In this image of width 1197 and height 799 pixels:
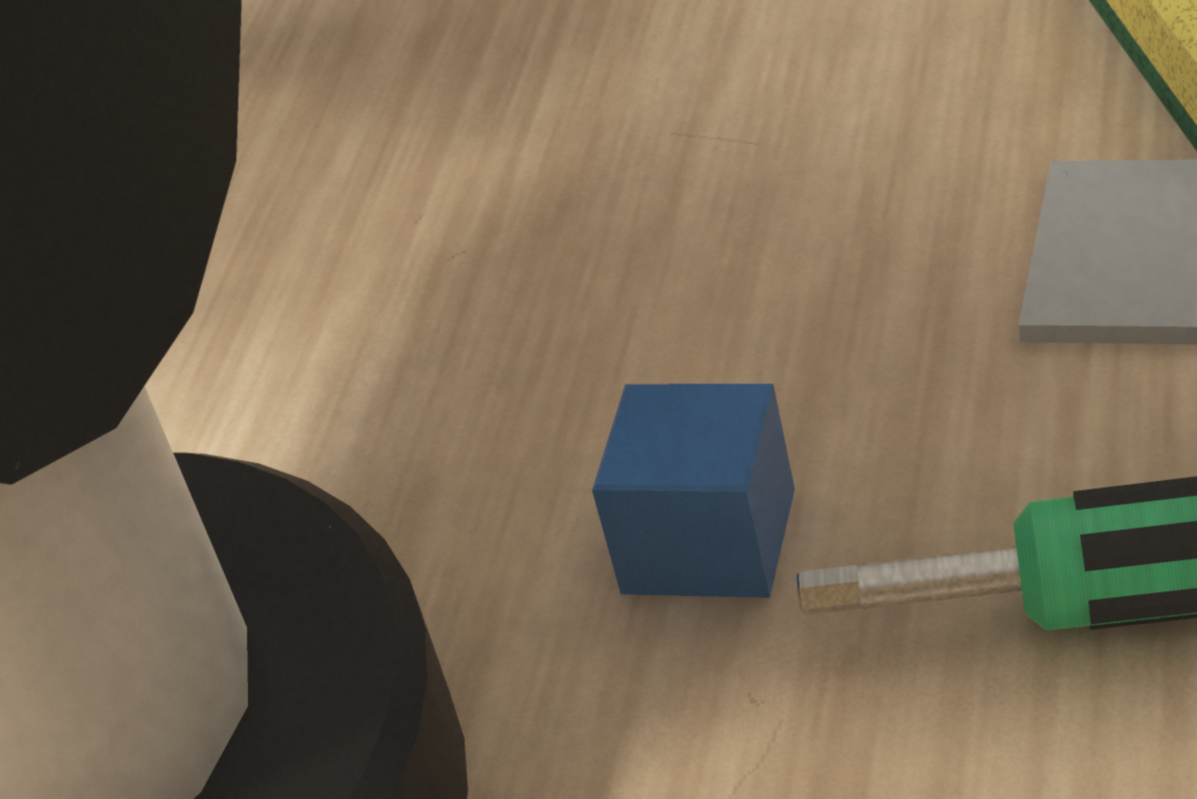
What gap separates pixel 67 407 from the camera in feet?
0.98

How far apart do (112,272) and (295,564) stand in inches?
4.10

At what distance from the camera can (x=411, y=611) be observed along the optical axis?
0.39 meters

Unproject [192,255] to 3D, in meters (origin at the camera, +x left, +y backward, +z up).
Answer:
(0.053, -0.322, 0.019)

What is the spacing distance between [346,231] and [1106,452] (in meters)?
0.18

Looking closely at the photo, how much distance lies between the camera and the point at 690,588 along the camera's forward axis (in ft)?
1.39

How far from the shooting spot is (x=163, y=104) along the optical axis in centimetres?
31.3

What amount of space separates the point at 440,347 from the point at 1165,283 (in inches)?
5.54

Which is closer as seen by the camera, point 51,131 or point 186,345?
point 51,131

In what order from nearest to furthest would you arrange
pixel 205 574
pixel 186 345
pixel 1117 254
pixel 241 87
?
pixel 205 574 → pixel 1117 254 → pixel 186 345 → pixel 241 87

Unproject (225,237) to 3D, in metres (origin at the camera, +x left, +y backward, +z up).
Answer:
(0.081, -0.535, 0.035)

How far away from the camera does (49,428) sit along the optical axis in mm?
295

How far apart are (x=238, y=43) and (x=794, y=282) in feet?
0.59

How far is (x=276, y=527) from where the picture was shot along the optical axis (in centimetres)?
40.7

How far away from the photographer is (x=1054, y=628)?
396 mm

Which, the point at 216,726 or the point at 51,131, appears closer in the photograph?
the point at 51,131

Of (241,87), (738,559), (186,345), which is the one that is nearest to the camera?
(738,559)

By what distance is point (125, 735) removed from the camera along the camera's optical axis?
0.35 meters

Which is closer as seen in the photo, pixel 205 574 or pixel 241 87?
pixel 205 574

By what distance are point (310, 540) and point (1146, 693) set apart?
0.14 meters

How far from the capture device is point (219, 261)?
0.53 meters

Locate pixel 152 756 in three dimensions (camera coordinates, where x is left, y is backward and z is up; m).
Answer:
(0.064, -0.357, -0.051)
